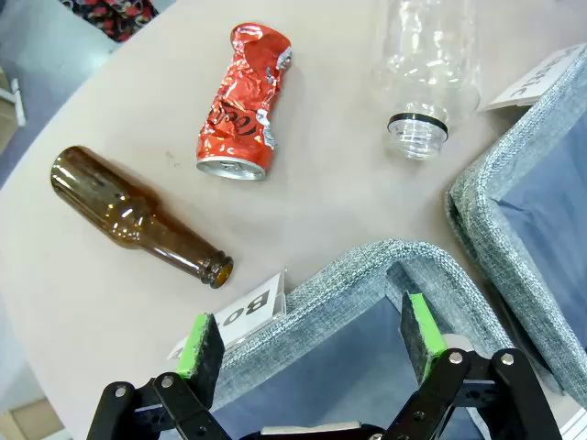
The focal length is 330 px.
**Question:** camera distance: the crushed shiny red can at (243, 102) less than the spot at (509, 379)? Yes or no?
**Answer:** no

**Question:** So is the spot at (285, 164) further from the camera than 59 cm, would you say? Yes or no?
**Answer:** no

